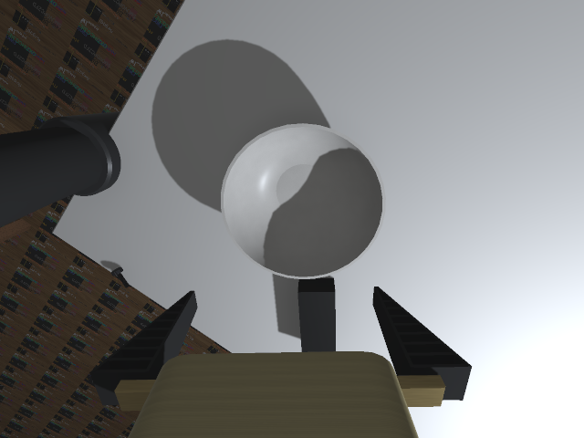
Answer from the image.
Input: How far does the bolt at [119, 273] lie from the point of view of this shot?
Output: ~15.9 inches
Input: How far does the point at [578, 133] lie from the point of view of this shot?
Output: ~12.2 inches
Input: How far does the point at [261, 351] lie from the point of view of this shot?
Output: ~17.9 inches
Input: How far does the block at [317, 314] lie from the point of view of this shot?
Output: ~15.1 inches
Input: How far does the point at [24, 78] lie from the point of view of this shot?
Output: ~47.6 inches
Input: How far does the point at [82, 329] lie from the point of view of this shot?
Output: ~67.2 inches
